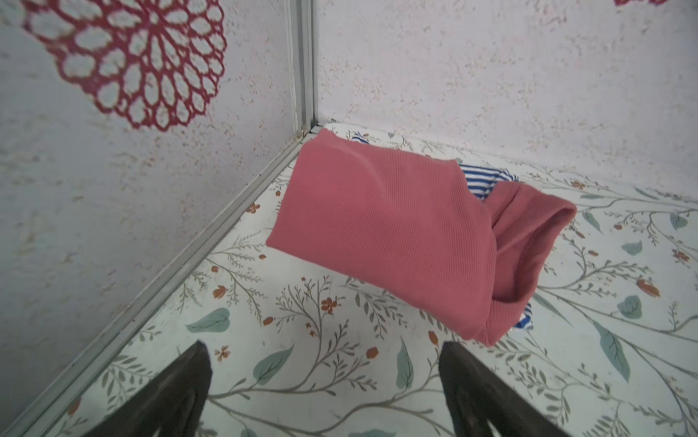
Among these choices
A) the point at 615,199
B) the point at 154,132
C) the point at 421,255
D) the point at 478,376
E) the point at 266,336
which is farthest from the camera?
the point at 615,199

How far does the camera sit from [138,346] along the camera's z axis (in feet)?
0.597

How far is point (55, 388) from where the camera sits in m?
0.167

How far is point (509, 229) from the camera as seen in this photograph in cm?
20.8

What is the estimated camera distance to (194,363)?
0.083 m

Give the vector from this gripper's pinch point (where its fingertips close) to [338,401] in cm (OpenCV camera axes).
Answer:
(0.3, 6.2, 6.3)

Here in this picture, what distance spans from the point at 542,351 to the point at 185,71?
0.382 m

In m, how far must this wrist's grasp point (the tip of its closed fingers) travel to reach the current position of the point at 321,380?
0.090

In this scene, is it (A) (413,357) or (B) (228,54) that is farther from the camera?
(B) (228,54)

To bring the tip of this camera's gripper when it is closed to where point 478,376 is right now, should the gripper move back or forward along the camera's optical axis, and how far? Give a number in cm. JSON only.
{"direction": "back", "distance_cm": 2.2}

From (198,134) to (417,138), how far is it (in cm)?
30.6

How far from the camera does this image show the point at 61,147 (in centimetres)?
17.7

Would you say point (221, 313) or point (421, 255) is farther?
point (221, 313)

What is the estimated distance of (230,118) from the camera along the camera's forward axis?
12.40 inches

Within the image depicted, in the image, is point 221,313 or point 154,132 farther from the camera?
point 154,132

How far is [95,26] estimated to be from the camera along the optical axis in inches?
6.91

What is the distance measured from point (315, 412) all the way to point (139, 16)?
30.8 centimetres

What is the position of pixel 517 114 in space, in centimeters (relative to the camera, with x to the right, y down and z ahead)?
(26.5, -13.8, 35.0)

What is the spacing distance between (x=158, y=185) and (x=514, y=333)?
0.342m

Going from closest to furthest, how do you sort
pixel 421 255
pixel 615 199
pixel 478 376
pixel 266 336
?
1. pixel 478 376
2. pixel 421 255
3. pixel 266 336
4. pixel 615 199

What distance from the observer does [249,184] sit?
0.361 m

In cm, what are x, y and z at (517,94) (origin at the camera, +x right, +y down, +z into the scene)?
(25.5, -15.8, 33.7)

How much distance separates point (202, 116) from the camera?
27.6 cm

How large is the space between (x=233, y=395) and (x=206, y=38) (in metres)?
0.308

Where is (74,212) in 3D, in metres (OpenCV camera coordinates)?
(-0.207, -0.003, 0.195)

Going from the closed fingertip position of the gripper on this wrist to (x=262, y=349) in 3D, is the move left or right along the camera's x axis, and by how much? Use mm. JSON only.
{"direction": "left", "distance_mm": 52}

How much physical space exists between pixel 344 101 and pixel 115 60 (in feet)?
1.069
